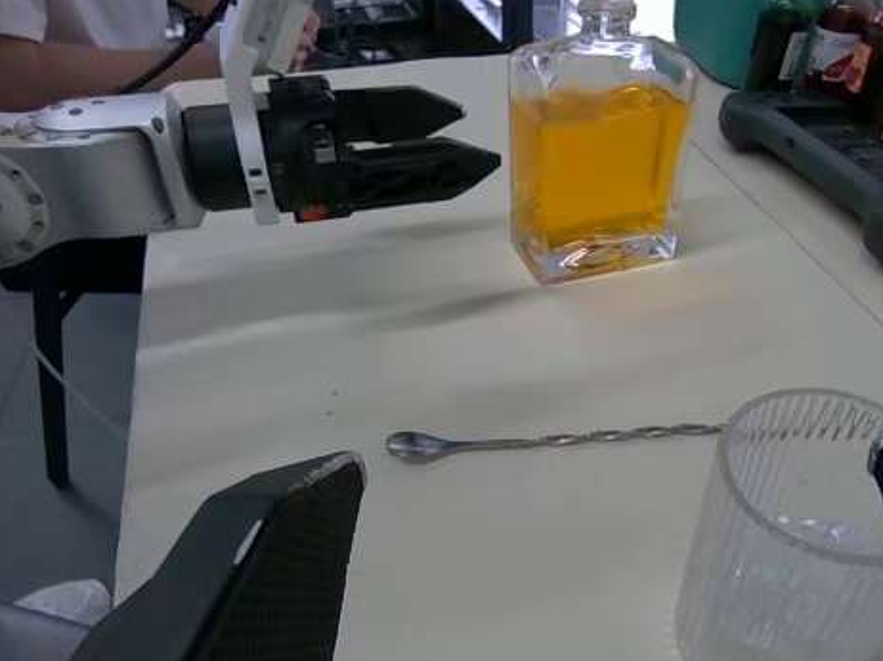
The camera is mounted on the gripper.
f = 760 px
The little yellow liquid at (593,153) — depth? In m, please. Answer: 0.394
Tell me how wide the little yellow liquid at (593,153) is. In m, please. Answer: 0.089
